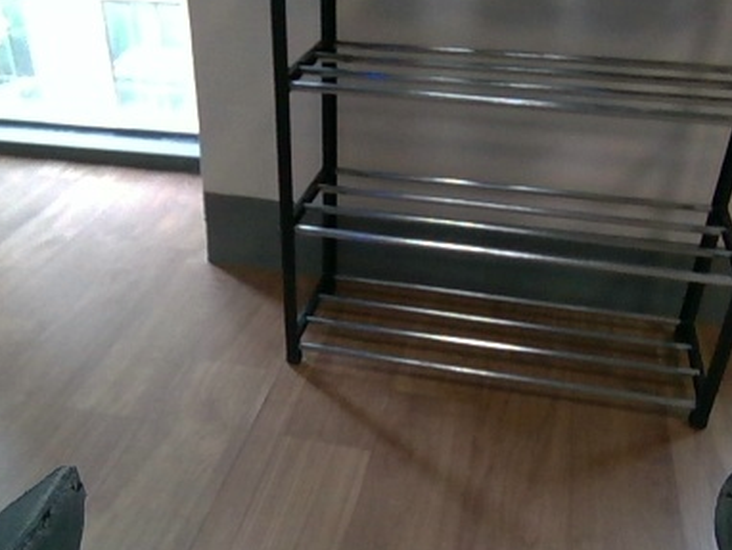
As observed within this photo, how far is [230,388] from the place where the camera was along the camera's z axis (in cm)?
92.3

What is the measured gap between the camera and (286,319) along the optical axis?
3.206 ft

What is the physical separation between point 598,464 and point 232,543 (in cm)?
39.8

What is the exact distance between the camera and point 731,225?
3.058 ft

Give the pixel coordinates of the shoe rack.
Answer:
(520,217)

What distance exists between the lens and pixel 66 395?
90.6cm

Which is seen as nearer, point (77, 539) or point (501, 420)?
point (77, 539)

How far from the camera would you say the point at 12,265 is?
3.849ft

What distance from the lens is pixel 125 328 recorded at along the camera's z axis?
3.377ft

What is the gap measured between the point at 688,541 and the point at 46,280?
926mm

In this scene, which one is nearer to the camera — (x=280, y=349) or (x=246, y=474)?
(x=246, y=474)

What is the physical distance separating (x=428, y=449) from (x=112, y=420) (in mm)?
367

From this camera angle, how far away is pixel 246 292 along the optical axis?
3.681ft

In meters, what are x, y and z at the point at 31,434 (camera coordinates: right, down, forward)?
(-0.382, 0.182, 0.846)

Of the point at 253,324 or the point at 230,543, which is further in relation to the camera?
the point at 253,324

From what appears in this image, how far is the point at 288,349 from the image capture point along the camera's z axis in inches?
38.42

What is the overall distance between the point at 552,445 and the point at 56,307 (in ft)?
2.308

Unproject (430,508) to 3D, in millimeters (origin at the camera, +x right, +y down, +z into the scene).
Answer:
(65, 238, 765)
